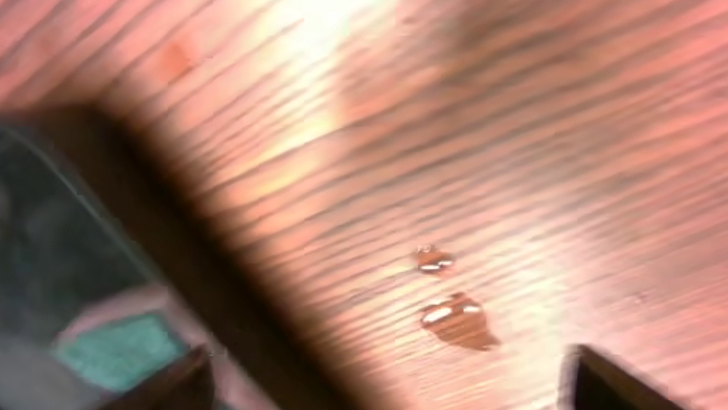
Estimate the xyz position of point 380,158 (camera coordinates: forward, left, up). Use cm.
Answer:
(17.3, -0.6, 1.7)

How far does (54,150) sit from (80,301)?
10.5cm

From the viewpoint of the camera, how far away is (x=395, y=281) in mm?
197

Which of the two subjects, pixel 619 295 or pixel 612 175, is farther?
pixel 619 295

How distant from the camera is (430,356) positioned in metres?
0.213

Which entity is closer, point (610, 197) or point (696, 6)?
point (696, 6)

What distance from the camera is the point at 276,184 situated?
0.603ft

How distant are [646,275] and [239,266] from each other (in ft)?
0.558

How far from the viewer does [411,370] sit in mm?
218

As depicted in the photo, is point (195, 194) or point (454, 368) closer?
point (195, 194)

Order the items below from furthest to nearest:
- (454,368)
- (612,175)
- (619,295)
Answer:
(454,368) > (619,295) > (612,175)

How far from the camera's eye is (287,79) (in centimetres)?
16.5

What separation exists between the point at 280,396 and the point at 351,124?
0.107 meters

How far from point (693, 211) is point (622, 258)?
3.1 centimetres

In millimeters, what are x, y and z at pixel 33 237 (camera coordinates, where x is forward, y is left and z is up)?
(206, 142, -14)

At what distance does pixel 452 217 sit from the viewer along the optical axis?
0.180 meters

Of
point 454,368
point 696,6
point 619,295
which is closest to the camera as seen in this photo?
point 696,6

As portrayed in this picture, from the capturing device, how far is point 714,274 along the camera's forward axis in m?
0.176

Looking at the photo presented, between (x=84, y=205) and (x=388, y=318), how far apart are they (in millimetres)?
136

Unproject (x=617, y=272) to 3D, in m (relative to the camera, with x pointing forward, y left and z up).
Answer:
(0.182, -0.103, -0.028)

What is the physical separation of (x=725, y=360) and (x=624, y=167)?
0.110m

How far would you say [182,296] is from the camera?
16.0 centimetres

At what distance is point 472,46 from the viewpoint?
0.151 m
